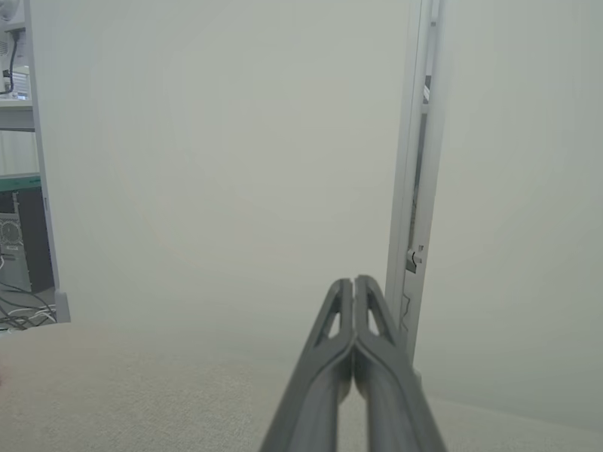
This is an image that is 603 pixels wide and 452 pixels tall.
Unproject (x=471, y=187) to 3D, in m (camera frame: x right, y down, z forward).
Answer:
(0.298, -0.068, 0.630)

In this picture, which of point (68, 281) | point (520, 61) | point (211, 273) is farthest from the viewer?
point (68, 281)

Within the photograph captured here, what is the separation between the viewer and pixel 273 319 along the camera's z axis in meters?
0.848

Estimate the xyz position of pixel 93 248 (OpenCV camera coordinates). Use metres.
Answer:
(-0.552, 0.060, 1.061)

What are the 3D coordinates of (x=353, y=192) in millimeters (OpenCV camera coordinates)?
(99, -64, 717)

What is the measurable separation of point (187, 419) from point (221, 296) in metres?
0.511

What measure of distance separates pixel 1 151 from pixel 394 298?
3.012m

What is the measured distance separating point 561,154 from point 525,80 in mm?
133

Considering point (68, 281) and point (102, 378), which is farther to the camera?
point (68, 281)

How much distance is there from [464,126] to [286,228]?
1.312 ft

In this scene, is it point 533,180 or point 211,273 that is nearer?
point 533,180

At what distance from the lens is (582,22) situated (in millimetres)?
515

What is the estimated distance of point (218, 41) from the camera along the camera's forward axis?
78.5cm

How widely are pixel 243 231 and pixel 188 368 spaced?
381mm

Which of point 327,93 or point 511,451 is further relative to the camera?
point 327,93

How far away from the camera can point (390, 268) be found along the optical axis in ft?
2.343

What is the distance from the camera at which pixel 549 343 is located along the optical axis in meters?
0.611

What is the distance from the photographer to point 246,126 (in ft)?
2.595

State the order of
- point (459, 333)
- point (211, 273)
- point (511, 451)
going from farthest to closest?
1. point (211, 273)
2. point (459, 333)
3. point (511, 451)

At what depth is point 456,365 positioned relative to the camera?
2.288 ft

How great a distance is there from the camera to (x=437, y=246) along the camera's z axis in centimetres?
67.5

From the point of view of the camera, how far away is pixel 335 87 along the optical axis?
0.698m

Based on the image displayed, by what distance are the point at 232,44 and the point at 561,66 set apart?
0.606 meters
